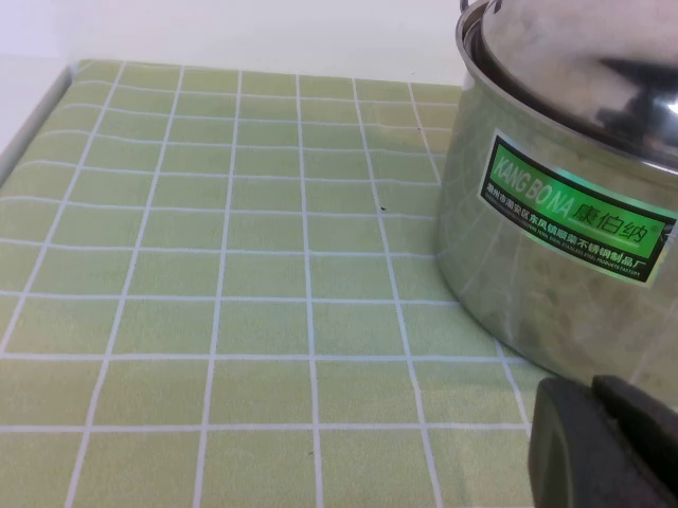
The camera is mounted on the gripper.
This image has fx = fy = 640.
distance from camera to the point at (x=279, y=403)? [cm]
It's about 31.1 cm away.
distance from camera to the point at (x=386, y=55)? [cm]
It's about 61.4 cm away.
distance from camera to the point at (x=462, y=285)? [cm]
It's about 36.5 cm away.
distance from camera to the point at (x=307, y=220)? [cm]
It's about 43.5 cm away.
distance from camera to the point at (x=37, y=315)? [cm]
It's about 34.1 cm away.
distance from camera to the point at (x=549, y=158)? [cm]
It's about 27.4 cm away.
